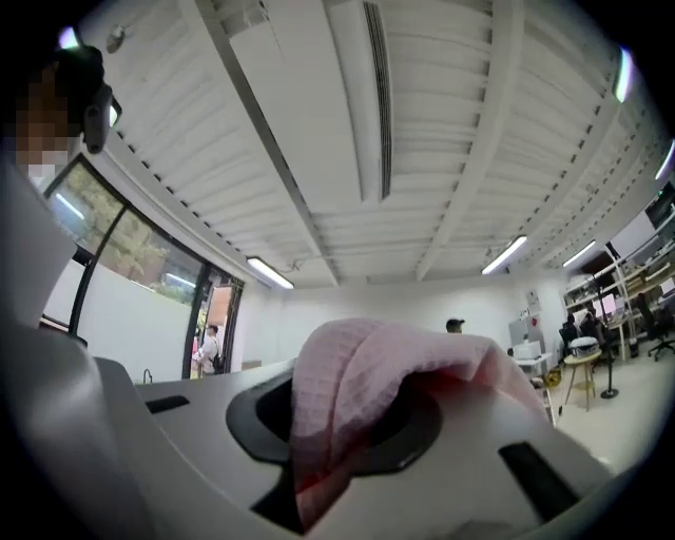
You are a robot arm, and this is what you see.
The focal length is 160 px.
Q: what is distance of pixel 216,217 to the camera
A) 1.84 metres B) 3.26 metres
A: A
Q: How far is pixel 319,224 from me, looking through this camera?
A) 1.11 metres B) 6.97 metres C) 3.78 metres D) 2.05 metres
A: D
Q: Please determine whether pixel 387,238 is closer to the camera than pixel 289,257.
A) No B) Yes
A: B
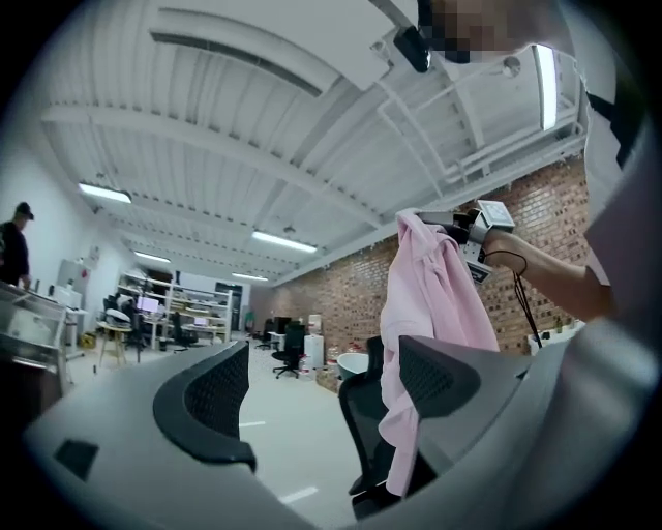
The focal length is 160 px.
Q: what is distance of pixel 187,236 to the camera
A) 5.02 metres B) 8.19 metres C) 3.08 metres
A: C
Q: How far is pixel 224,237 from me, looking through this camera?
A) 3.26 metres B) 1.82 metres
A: A
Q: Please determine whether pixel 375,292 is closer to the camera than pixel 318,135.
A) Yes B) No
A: B
